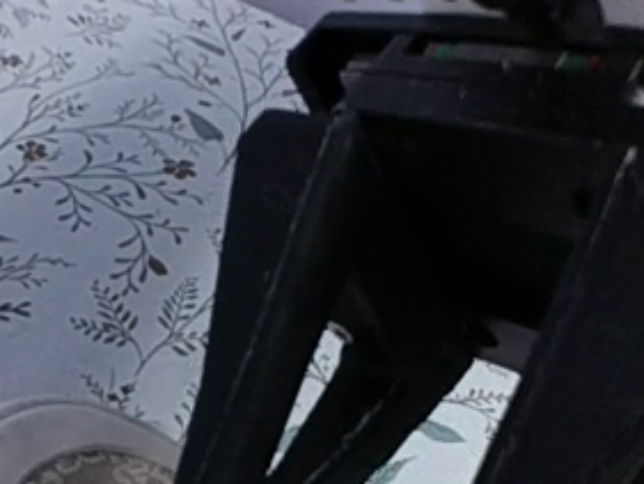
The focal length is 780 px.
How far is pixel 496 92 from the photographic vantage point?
0.346ft

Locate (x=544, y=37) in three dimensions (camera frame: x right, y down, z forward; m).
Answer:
(0.033, -0.030, 0.111)

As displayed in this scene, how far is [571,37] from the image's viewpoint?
0.354 feet

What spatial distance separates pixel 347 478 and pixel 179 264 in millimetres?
218

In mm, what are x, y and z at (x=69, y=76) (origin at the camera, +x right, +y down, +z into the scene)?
(-143, -96, 427)

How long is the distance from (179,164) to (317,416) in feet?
0.916

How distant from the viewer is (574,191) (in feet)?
0.324

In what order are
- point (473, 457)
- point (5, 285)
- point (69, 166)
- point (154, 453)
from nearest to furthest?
point (154, 453) < point (5, 285) < point (473, 457) < point (69, 166)

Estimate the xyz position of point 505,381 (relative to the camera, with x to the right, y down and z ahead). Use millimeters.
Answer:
(88, 66, 362)

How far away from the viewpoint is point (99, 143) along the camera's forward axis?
0.387 metres

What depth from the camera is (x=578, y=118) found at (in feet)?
0.313

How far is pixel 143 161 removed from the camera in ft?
1.278

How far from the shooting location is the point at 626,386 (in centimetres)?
7.7

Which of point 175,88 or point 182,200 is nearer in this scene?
point 182,200

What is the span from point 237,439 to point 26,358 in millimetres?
185

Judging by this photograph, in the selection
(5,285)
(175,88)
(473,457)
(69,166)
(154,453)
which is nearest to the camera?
(154,453)

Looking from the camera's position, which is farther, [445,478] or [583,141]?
[445,478]

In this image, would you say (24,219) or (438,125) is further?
(24,219)

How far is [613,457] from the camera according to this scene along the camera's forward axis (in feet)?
0.250

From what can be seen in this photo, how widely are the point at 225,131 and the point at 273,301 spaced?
1.119 feet

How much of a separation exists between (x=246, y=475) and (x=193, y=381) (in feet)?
0.604

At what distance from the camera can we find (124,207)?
35.5 cm
